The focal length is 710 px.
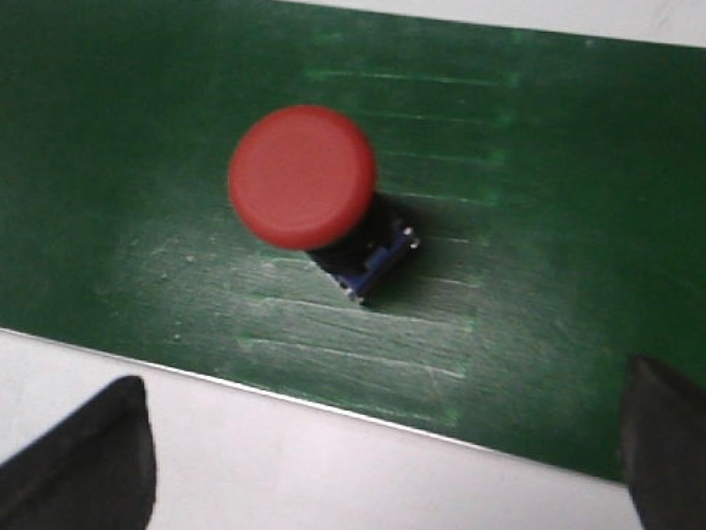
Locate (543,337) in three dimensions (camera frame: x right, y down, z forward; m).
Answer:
(0.062, 0.023, 0.228)

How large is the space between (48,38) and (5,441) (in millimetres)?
179

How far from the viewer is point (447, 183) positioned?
0.808 feet

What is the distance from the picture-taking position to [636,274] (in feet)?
0.74

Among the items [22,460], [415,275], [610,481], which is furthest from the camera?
[415,275]

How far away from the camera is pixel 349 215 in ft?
0.55

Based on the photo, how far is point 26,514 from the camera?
81mm

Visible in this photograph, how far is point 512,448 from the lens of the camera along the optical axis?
22.3 centimetres

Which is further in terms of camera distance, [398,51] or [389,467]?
[389,467]

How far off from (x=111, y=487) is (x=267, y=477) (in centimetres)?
21.2

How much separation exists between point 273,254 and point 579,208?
107 mm

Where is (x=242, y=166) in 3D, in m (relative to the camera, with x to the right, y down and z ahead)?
(-0.027, -0.024, 0.175)

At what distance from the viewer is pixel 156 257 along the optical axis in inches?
10.33

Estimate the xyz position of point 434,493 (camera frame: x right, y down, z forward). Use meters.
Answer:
(0.033, 0.092, 0.291)

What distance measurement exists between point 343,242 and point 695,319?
115mm

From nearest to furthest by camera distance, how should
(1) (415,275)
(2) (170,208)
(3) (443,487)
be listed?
1. (1) (415,275)
2. (2) (170,208)
3. (3) (443,487)

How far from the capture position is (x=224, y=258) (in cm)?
25.7

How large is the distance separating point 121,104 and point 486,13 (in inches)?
6.79

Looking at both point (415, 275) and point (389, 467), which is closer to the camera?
point (415, 275)

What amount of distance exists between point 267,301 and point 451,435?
0.08 metres

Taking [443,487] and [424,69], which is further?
[443,487]

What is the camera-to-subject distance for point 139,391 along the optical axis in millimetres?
112

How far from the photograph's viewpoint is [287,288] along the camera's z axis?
25.0cm
